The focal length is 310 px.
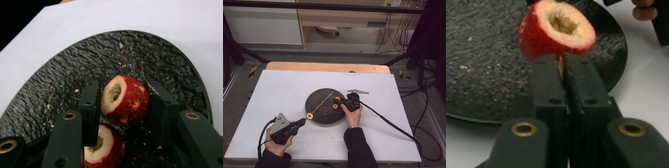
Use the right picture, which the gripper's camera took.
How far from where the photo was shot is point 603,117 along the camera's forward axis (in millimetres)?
79

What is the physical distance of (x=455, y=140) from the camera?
0.683 ft

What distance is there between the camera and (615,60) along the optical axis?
0.258 metres

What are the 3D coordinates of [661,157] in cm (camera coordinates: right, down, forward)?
(2.0, 1.4, 6.4)

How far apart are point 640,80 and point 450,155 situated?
6.61 inches

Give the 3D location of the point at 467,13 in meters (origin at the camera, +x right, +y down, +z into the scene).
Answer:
(-0.089, -0.070, 0.296)

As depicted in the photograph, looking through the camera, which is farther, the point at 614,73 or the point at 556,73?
the point at 614,73

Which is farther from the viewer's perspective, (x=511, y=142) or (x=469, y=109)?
(x=469, y=109)

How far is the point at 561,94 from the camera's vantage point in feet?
0.281

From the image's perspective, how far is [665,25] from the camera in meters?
0.282

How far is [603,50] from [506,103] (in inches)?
4.04

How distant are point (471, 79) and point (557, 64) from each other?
0.147 metres

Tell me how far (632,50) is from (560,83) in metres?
0.228

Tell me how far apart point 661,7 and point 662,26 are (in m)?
0.017

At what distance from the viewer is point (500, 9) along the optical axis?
30.9cm

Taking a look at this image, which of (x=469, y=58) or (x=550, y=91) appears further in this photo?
(x=469, y=58)

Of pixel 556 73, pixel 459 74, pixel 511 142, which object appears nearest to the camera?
pixel 511 142

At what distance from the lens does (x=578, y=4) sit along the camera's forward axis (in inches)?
12.67

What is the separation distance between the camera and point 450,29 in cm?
27.5

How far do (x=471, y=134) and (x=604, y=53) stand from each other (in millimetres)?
130

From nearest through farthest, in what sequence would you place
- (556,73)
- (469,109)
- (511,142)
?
(511,142), (556,73), (469,109)

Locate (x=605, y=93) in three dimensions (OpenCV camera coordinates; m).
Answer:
(0.013, 0.002, 0.085)

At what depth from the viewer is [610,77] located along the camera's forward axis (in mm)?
242
